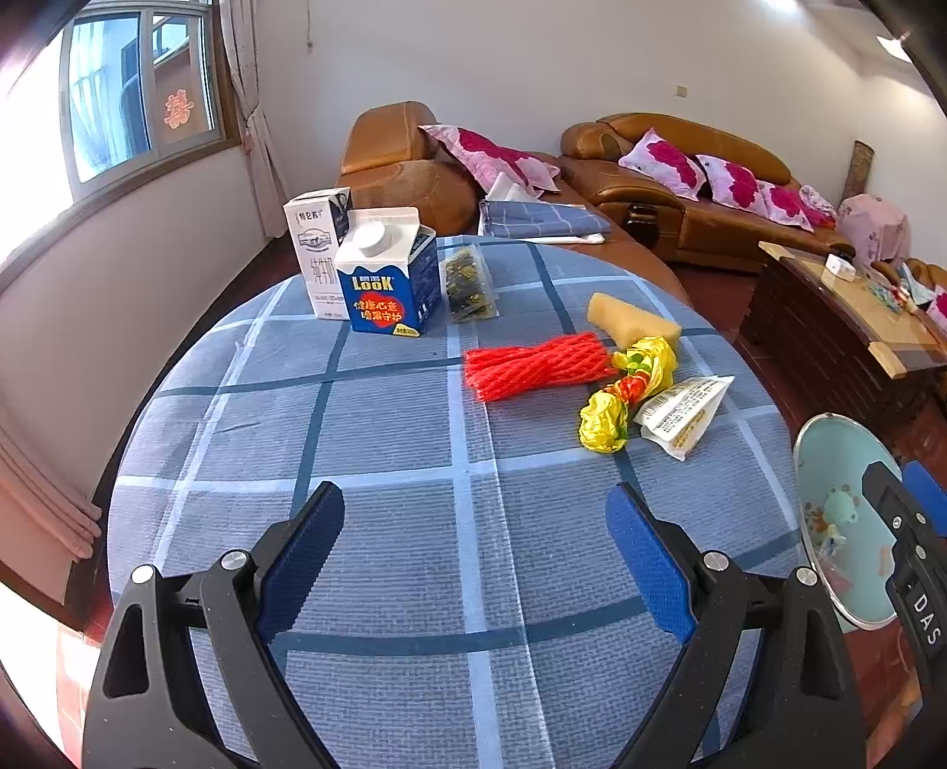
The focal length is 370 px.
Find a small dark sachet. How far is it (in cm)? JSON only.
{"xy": [468, 286], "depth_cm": 35.4}
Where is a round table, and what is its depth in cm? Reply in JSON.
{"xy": [379, 593], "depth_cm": 16.8}
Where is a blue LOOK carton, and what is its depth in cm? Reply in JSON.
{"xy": [387, 278], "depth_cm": 29.2}
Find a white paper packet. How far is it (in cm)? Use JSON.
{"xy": [684, 410], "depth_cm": 21.8}
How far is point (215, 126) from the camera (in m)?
1.311
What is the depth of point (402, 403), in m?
0.268
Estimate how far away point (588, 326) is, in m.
0.321
